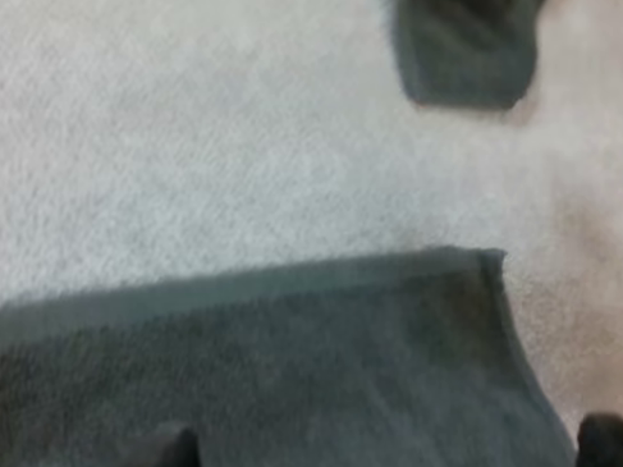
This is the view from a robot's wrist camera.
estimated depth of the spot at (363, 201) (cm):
34.3
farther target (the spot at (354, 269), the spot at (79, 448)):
spot at (354, 269)
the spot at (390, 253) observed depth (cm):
34.3
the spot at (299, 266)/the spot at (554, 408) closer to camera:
spot at (299, 266)
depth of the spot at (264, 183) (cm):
31.0
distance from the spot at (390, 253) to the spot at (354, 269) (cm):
2.4
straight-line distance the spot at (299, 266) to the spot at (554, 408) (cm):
16.5
